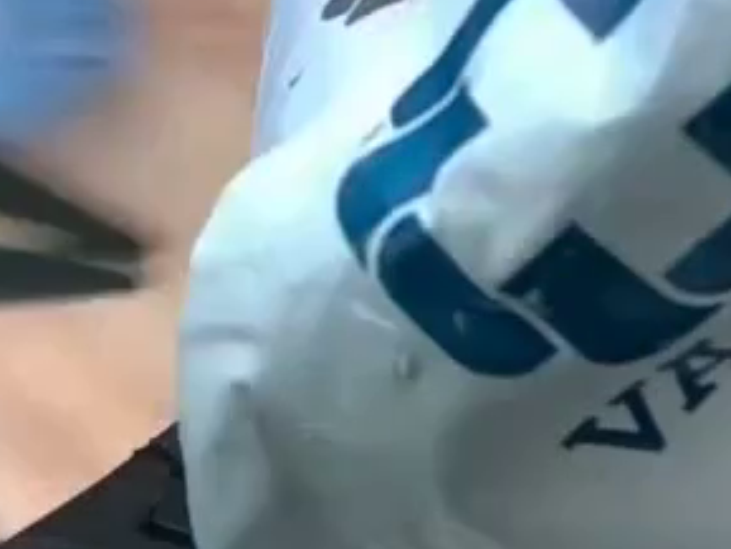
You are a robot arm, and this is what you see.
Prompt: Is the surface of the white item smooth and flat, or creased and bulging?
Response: It is creased and bulging.

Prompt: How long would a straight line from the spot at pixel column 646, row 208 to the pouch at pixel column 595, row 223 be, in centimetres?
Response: 0.4 cm

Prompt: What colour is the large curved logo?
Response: Dark blue

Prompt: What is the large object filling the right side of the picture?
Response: It is a white, plastic-looking bag or packet with printing on it.

